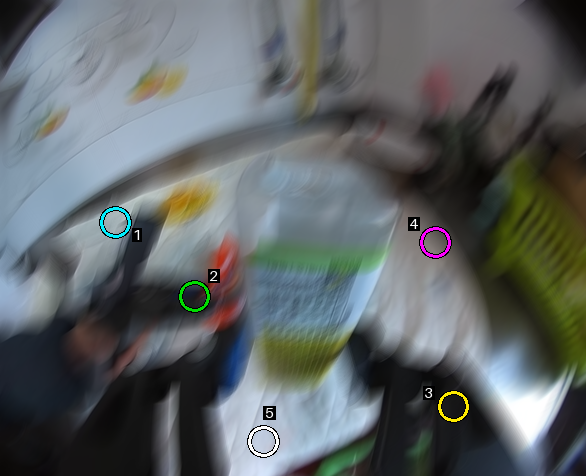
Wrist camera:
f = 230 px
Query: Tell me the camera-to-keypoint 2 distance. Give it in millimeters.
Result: 195 mm
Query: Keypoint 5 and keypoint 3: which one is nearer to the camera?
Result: Keypoint 3
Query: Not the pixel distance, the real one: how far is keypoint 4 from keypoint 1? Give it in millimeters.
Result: 631 mm
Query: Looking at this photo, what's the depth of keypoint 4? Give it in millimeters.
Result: 329 mm
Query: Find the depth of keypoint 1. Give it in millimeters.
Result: 376 mm
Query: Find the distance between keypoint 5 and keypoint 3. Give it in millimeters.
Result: 223 mm
